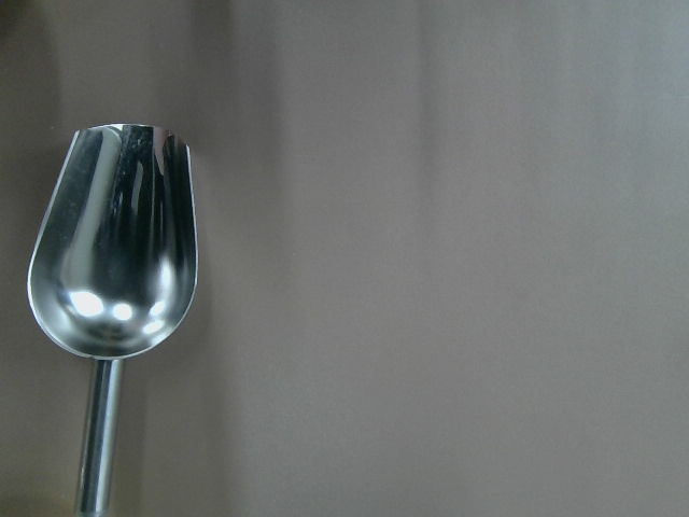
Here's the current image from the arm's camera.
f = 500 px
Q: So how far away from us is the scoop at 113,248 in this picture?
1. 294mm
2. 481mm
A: 1. 294mm
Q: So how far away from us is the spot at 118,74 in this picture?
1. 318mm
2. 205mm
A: 1. 318mm
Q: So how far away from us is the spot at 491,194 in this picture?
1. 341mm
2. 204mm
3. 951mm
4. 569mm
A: 1. 341mm
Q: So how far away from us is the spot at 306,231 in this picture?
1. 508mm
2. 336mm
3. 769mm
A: 2. 336mm
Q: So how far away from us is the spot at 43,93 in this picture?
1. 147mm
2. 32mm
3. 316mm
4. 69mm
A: 3. 316mm
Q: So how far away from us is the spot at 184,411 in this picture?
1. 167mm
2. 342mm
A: 2. 342mm
